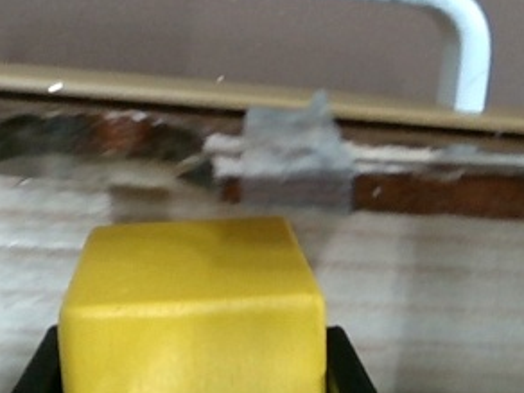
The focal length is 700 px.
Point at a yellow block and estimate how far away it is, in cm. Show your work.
Location: (191, 320)
Edges: (63, 375), (323, 375)
Apparent span = 323 - 63 = 260 px
Physical span ~ 4.8 cm
Distance = focal length * physical span / apparent span = 700 * 4.8 / 260 = 12.9 cm
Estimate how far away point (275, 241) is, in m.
0.156
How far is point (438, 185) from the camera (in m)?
0.128
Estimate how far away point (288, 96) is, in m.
0.152
